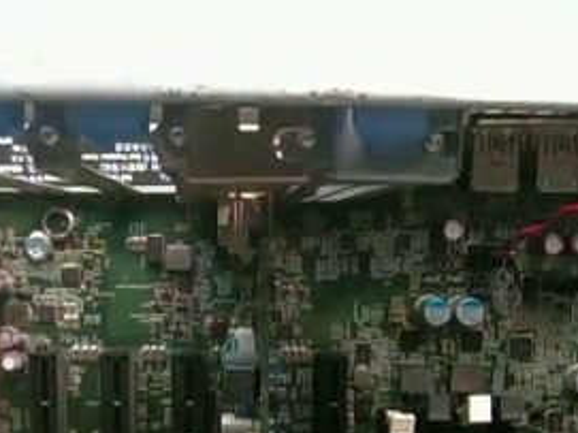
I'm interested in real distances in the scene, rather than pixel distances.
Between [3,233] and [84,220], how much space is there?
0.024m

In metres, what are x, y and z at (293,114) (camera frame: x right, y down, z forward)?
(0.001, -0.016, 0.135)

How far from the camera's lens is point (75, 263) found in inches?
9.48

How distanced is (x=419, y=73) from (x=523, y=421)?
0.180 m

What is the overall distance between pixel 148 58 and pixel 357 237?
0.524 feet

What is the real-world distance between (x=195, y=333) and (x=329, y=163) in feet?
0.390

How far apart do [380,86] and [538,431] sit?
18.5cm

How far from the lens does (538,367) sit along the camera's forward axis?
0.250 metres

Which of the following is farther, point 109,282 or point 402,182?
point 109,282

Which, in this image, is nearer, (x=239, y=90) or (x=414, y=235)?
(x=239, y=90)

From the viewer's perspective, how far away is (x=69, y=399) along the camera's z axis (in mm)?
239

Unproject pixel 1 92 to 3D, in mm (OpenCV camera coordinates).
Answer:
(-31, -13, 92)

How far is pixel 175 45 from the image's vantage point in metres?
0.093

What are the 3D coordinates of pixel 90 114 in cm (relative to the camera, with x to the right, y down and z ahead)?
(-2.9, -1.5, 12.2)

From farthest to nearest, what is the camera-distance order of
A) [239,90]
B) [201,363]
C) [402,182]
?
[201,363]
[402,182]
[239,90]

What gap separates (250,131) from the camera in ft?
0.443

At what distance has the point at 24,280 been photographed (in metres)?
0.239

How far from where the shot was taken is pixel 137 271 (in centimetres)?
24.2

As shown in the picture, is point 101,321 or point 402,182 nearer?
point 402,182

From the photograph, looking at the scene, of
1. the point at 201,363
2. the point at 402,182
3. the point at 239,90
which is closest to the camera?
the point at 239,90

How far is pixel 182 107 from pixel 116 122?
0.012m

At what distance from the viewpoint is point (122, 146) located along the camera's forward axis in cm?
13.0

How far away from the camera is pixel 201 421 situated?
23.8 cm
